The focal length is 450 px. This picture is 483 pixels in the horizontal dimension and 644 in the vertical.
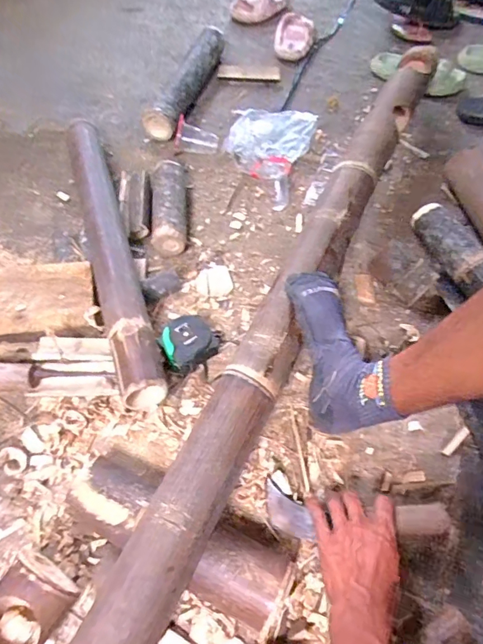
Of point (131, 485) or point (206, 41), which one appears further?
point (206, 41)

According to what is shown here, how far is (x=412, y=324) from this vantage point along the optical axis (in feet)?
2.35

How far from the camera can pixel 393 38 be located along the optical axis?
3.700 feet

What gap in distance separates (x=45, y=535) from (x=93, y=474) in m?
0.10

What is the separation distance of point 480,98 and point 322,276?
0.73 metres

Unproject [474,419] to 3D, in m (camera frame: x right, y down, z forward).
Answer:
(0.326, 0.136, 0.624)

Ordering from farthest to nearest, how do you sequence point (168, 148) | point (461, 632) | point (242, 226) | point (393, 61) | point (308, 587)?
point (393, 61)
point (168, 148)
point (242, 226)
point (308, 587)
point (461, 632)

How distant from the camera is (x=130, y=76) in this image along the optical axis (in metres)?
1.03

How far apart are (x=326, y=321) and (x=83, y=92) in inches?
32.14

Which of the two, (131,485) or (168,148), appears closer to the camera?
(131,485)

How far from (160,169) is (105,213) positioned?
15.8cm

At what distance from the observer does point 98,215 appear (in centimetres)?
72.7

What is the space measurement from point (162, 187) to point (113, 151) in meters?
0.21

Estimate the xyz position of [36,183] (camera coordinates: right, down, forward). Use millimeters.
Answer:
(-397, -268, 865)

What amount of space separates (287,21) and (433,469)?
42.82 inches

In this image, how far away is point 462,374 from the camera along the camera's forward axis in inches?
17.35

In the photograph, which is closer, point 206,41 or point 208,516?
point 208,516

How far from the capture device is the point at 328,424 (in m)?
0.59

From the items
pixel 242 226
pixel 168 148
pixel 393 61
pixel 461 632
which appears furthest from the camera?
pixel 393 61

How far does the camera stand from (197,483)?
0.49 metres

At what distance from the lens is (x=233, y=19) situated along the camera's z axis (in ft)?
3.89

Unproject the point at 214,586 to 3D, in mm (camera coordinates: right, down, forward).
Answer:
(-29, 291, 492)

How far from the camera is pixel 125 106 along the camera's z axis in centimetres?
103.7
